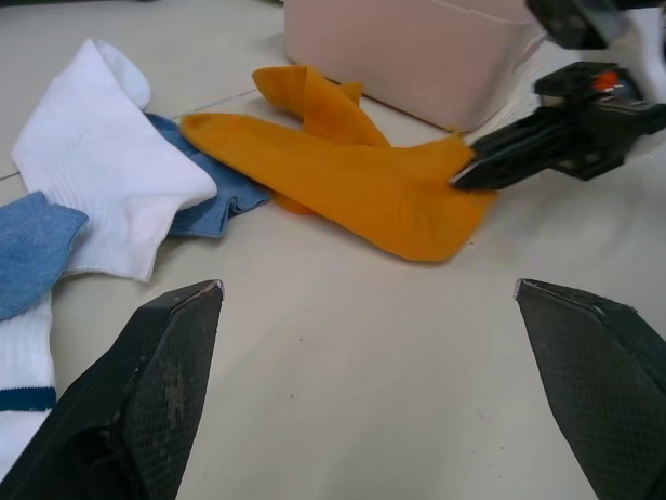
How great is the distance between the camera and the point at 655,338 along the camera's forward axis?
6.7 cm

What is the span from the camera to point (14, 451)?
14.4cm

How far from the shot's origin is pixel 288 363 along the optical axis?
0.197m

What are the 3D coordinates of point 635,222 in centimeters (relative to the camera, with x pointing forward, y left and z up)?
(32.0, -23.0, 2.1)

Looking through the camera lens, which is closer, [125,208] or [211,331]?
[211,331]

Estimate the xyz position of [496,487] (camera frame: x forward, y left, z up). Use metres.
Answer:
(0.167, -0.065, -0.094)

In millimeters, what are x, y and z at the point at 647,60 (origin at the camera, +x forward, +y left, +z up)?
(206, -154, 93)

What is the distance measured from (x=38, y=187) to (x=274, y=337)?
0.167m

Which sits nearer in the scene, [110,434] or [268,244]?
[110,434]

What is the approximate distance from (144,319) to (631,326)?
0.082m

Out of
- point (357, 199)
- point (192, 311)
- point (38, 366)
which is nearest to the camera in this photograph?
point (192, 311)

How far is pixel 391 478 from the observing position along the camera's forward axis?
0.166 metres

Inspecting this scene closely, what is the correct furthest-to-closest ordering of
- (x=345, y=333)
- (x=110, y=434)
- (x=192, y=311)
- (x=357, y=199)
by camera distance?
(x=357, y=199), (x=345, y=333), (x=192, y=311), (x=110, y=434)

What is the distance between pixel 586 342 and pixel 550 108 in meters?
0.216

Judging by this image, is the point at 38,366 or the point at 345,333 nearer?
the point at 38,366

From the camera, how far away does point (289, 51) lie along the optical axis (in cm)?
42.2

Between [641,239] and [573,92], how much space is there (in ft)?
0.477

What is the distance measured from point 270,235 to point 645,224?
11.13 inches

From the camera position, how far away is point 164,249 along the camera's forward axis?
0.235 meters

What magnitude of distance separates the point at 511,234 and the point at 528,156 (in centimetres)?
5.8

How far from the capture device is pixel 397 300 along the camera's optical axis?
0.232 meters

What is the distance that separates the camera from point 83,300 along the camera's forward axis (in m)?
0.204

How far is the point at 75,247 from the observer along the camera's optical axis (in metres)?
0.210
